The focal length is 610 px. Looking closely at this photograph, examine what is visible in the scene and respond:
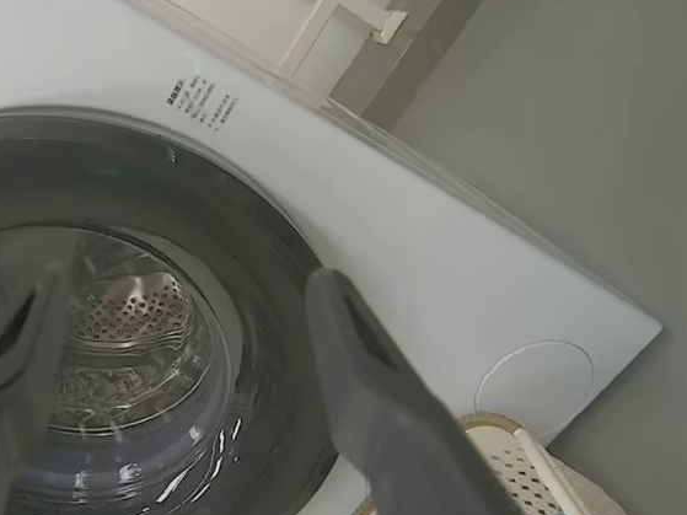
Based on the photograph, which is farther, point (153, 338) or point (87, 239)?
point (153, 338)

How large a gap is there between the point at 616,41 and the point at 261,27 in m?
0.66

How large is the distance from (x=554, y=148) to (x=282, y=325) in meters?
0.53

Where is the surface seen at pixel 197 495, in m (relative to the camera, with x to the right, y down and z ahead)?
(-0.129, 0.213, 0.551)

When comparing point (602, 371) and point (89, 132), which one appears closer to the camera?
point (89, 132)

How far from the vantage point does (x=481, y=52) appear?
1.11 metres

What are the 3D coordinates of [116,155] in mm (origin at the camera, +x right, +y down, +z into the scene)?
(-147, -65, 376)

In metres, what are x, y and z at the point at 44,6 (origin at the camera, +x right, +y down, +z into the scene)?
(-0.193, -0.165, 0.355)

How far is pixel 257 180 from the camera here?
17.72 inches

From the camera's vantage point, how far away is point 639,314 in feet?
1.97

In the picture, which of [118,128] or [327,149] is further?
[327,149]

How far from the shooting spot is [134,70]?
1.281ft

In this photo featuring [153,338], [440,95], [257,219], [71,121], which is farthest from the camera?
[440,95]

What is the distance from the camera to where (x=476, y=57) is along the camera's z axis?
1.12 metres

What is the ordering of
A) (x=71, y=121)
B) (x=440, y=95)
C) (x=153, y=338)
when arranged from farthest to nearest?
(x=440, y=95) > (x=153, y=338) > (x=71, y=121)

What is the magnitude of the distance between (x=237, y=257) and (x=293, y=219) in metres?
0.06

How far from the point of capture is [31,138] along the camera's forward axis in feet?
1.15

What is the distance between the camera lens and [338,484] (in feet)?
1.99

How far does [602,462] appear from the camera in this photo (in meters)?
0.62

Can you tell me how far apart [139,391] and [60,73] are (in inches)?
12.51

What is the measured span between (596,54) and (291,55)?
559 millimetres

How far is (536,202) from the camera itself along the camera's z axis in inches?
32.98

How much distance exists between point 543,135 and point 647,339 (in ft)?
1.17
